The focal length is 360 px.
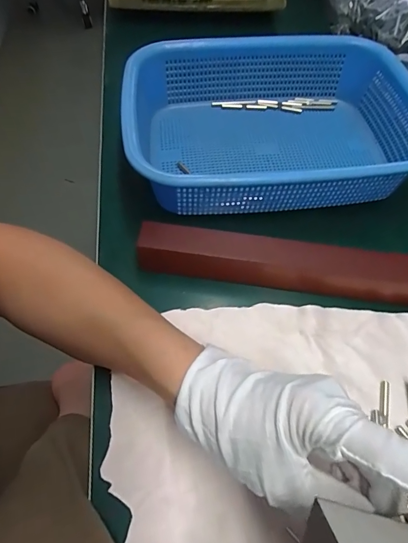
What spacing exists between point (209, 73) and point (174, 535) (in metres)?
0.422

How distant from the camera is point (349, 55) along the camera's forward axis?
395mm

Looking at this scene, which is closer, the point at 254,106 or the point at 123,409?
the point at 123,409

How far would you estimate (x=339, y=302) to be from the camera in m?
0.311

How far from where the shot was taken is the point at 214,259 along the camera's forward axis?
0.291 metres

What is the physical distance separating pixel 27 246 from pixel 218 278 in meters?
0.152

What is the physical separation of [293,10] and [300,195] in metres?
0.564

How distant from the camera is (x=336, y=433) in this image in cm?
16.7

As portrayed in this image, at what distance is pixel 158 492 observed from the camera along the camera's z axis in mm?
244

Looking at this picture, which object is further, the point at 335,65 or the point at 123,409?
the point at 335,65

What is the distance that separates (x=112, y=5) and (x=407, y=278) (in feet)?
1.709

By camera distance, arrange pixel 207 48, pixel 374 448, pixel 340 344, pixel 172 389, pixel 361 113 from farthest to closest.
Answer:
1. pixel 361 113
2. pixel 207 48
3. pixel 340 344
4. pixel 172 389
5. pixel 374 448

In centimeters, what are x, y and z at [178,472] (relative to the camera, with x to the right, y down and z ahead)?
(-1.6, 12.8, 25.0)

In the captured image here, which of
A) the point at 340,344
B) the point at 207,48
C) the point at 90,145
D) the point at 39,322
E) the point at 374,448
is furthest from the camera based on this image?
the point at 90,145

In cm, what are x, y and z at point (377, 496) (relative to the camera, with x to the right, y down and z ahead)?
(8.1, 10.4, 18.1)

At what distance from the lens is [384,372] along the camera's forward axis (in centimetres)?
28.4

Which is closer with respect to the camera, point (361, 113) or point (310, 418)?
point (310, 418)

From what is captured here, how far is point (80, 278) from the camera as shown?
0.262m

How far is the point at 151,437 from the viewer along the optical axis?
26.0 centimetres

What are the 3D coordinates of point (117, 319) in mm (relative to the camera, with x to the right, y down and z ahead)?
(-57, 30, 245)

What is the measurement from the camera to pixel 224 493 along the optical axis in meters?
0.246

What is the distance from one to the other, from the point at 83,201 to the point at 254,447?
1609 mm
